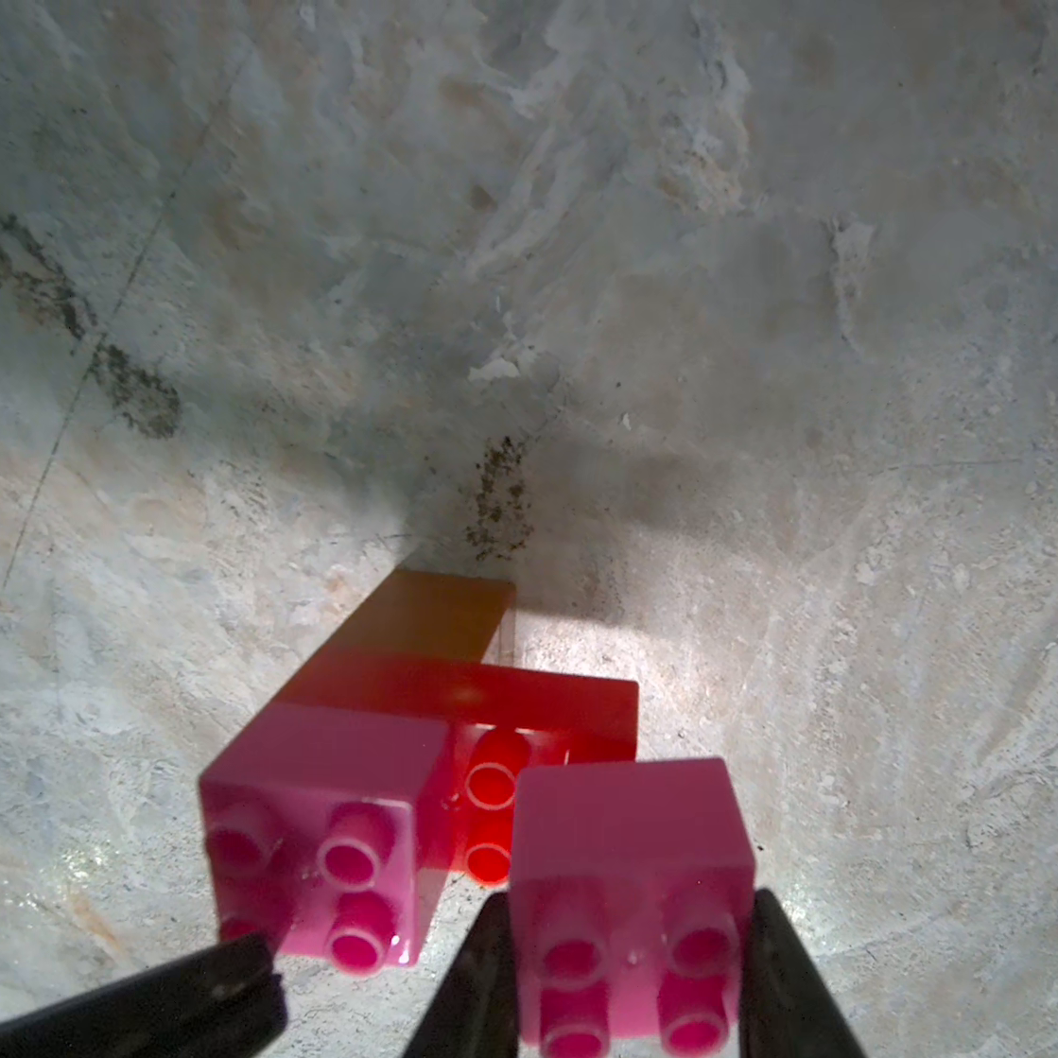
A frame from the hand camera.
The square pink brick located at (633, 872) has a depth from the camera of 8.0 centimetres.
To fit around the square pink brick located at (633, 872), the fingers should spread 3.1 centimetres.
